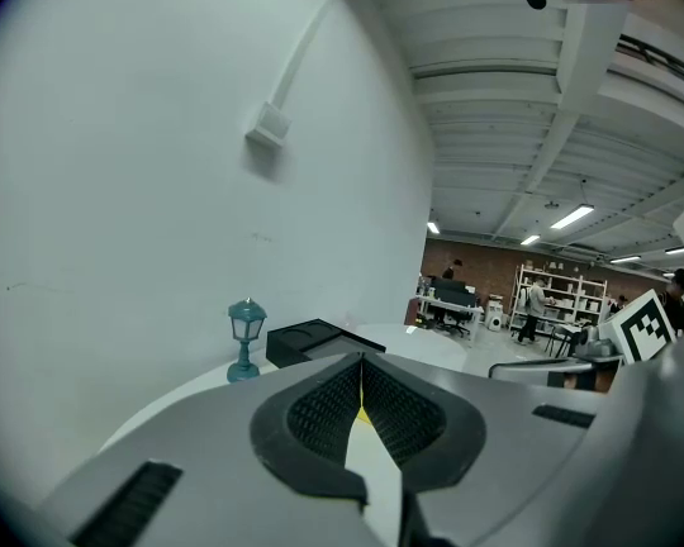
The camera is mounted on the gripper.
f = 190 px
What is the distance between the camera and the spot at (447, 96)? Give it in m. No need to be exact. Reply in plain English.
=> It's 0.97 meters away.
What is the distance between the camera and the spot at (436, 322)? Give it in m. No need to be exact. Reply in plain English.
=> It's 4.09 meters away.
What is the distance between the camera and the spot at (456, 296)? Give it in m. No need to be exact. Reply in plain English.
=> It's 3.38 meters away.
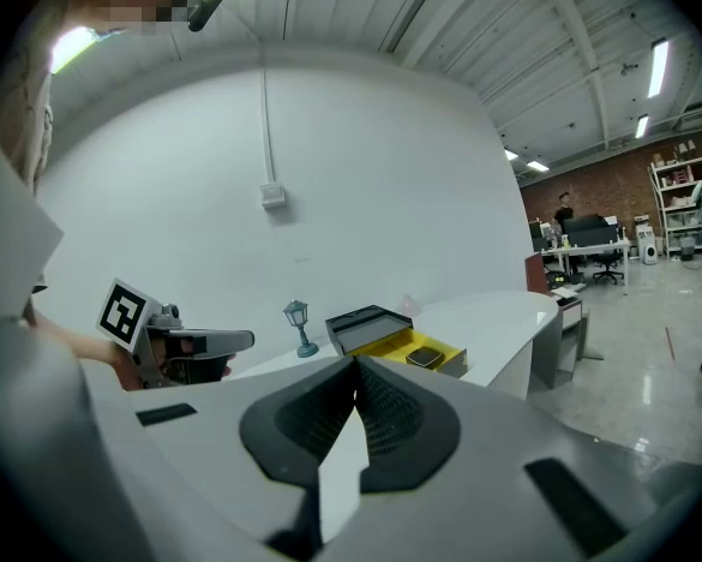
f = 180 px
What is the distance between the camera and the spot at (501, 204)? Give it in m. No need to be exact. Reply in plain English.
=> It's 1.06 meters away.
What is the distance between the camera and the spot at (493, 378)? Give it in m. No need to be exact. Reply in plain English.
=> It's 0.27 meters away.
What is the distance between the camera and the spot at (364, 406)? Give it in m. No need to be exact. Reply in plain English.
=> It's 0.10 meters away.
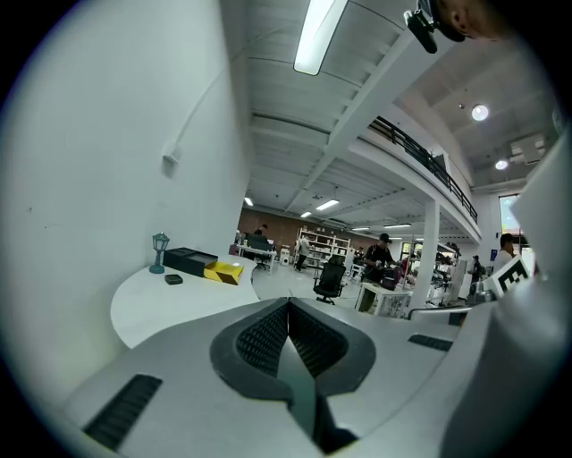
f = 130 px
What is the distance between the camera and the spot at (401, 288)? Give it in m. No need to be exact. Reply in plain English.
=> It's 2.39 meters away.
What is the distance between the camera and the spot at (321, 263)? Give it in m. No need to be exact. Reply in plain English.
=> It's 5.16 meters away.
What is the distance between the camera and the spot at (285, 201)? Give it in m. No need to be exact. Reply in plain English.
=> It's 4.89 meters away.
